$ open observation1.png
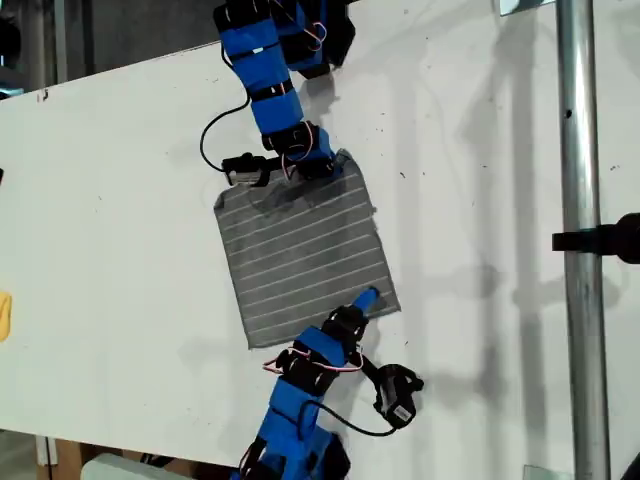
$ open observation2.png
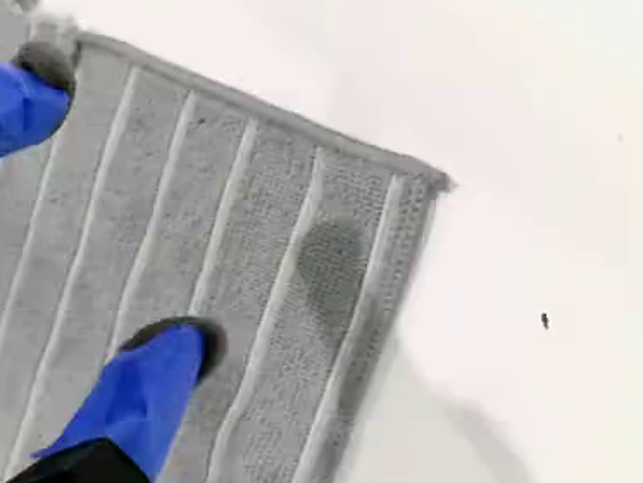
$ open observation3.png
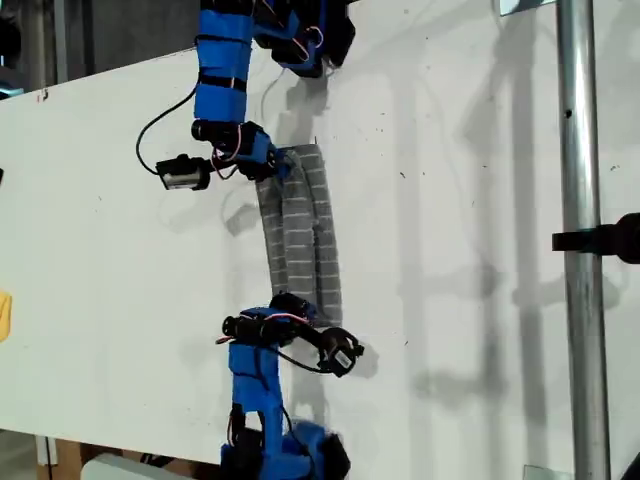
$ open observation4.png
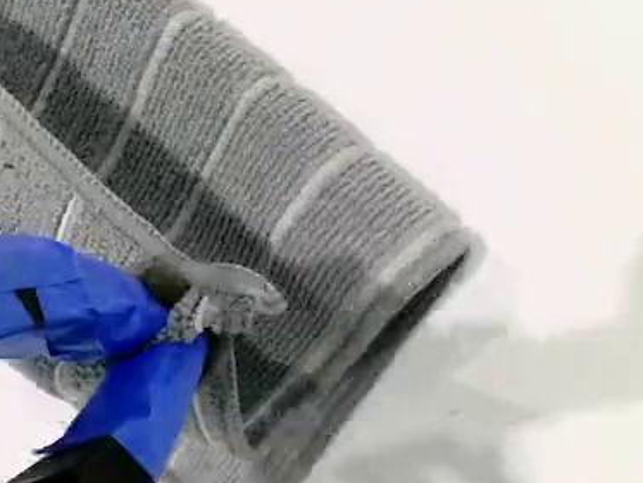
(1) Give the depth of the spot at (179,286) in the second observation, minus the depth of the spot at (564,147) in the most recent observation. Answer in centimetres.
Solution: 4.5 cm
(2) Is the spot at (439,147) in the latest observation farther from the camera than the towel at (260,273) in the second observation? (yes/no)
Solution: no
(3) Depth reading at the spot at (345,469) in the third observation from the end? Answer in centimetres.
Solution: approx. 19.1 cm
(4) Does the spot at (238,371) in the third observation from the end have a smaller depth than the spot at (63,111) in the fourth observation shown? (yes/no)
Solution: no
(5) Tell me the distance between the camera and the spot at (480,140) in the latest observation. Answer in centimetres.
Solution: approx. 17.5 cm
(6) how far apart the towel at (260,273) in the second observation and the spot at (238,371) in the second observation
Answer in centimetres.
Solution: approx. 2.7 cm
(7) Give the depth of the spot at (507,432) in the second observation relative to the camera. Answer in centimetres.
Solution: approx. 17.5 cm
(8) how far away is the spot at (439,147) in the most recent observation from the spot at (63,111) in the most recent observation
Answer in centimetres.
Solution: approx. 8.5 cm
